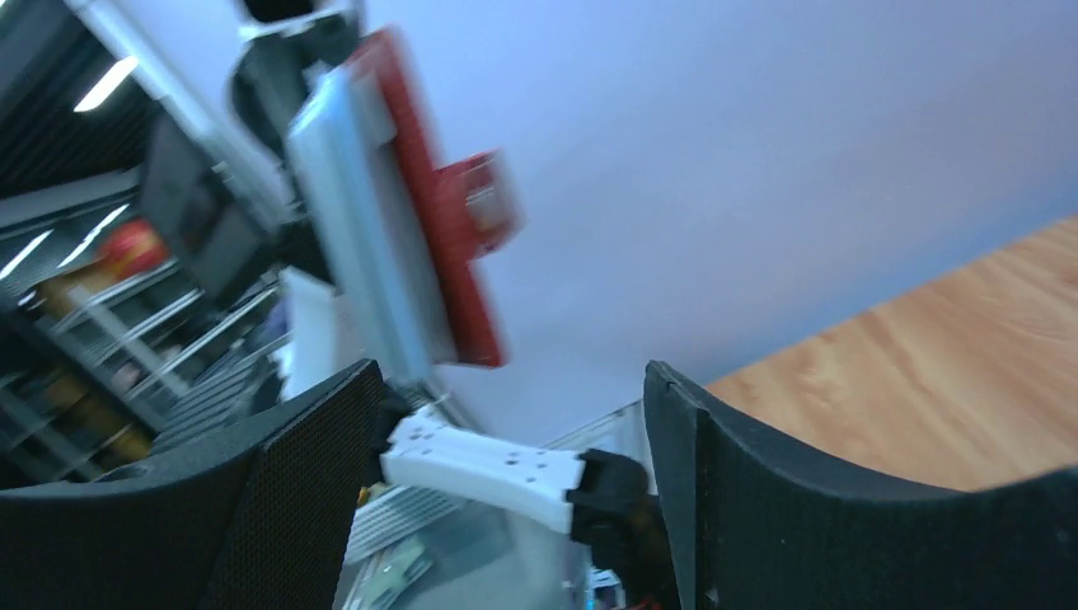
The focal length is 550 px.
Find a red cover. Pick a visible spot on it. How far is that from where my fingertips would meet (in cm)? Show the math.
Where the fingertips would meet: at (512, 374), depth ≈ 14.9 cm
Red cover: at (439, 189), depth ≈ 15.9 cm
Ahead = object depth - fingertip depth = 15.9 - 14.9 = 1.0 cm
Right of the fingertips ≈ -2.2 cm
Down from the fingertips ≈ -5.2 cm
Distance = sqrt(ahead^2 + right^2 + down^2) = sqrt(1.0^2 + (-2.2)^2 + (-5.2)^2) = 5.7 cm
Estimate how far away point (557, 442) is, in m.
0.882
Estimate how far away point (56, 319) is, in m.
3.627
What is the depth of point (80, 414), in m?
3.864
